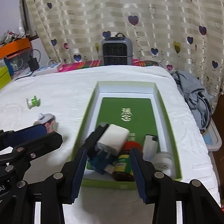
The white charger @ (114,139) has a width of 34 millimeters.
From where the picture was taken, the white charger @ (114,139) is about 178 millimeters away.
